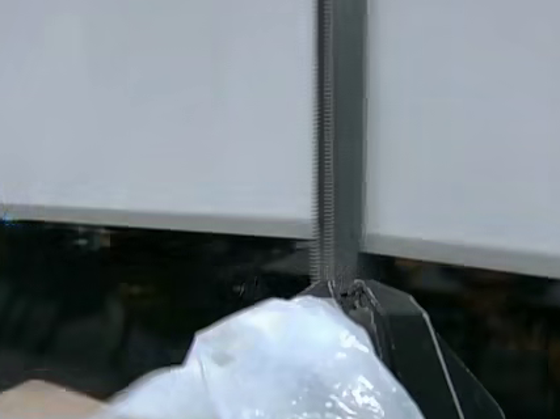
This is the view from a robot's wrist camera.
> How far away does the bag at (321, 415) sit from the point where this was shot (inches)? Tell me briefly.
Roughly 2.3 in.
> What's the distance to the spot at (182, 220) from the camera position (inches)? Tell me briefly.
Depth: 27.8 in.
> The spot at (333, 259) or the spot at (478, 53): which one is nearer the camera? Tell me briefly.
The spot at (478, 53) is the nearer one.
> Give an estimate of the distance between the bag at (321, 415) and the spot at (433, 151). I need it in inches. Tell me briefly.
20.9 in
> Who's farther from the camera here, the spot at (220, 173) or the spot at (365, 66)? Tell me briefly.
I think the spot at (220, 173).
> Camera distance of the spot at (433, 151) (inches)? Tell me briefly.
I'd say 21.9 in.
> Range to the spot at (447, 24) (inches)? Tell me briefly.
Looks like 20.8 in.
